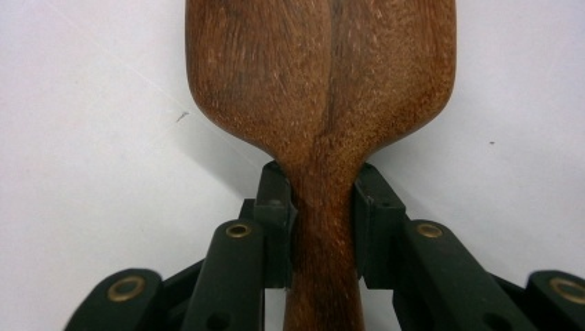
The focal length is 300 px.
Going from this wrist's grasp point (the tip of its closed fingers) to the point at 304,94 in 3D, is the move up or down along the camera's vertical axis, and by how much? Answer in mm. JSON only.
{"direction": "up", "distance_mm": 23}

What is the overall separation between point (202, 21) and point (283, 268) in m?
0.062

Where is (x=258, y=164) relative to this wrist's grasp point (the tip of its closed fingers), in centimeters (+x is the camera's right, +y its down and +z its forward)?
(-2.2, -0.7, 0.3)

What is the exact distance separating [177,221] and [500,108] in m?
0.133

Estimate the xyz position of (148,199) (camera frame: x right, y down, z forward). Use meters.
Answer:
(-0.054, 0.013, 0.113)

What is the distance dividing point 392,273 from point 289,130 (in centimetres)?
4.2

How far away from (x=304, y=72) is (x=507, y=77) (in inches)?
3.91

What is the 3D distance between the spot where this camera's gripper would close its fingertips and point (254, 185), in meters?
0.023

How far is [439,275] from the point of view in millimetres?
53

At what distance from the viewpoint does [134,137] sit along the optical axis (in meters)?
0.119

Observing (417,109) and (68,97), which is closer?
(417,109)

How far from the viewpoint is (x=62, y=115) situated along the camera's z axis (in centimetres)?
12.1

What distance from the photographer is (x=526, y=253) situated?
10.7 centimetres

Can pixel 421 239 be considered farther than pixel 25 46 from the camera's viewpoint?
No

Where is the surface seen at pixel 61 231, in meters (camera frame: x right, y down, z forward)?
(-0.086, 0.025, 0.111)

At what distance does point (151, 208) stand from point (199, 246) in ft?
0.077

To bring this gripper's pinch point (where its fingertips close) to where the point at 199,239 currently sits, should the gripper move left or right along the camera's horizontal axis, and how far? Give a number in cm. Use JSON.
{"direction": "left", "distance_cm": 4.3}

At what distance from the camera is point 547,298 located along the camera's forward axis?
50mm

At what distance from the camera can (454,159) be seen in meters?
0.114

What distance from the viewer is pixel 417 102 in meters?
0.071

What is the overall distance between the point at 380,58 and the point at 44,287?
13.5 centimetres

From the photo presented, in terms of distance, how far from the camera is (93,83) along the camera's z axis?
0.124 metres

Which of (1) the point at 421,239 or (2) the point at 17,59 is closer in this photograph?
(1) the point at 421,239

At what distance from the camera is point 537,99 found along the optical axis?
11.9 centimetres

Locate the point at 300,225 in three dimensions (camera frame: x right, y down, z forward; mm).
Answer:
(2, 15, 74)
